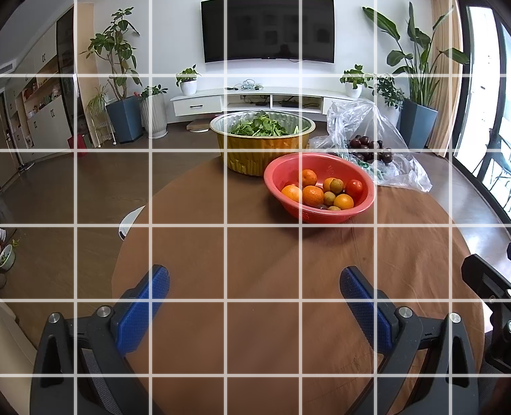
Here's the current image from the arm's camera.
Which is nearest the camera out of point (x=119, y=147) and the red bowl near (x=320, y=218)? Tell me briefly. Closer: the red bowl near (x=320, y=218)
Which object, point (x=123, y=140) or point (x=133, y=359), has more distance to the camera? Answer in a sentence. Point (x=123, y=140) is deeper.
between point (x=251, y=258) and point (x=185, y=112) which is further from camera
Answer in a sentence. Point (x=185, y=112), it's more distant.
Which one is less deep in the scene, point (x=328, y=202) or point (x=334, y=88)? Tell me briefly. Going with point (x=328, y=202).
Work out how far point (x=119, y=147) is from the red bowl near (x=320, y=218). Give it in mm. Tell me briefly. Around 2508 mm, point to point.
